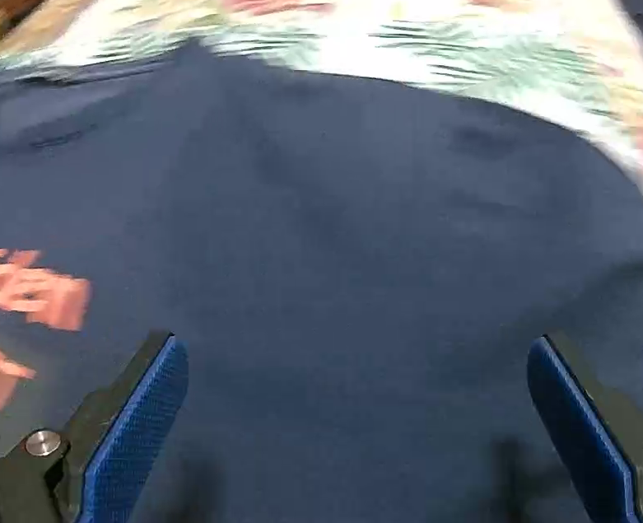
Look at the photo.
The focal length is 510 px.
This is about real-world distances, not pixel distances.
The point at column 142, row 133 and the point at column 87, row 45 sit about 30.2 inches from each other.
The tee at column 361, row 235 is at a depth of 8.9 inches.
Looking through the camera, the point at column 63, row 473 is about 2.9 inches away.
By my estimate, the point at column 142, row 133 is 11.2 inches from the camera.
The depth of the point at column 532, row 166 is 9.2 inches.
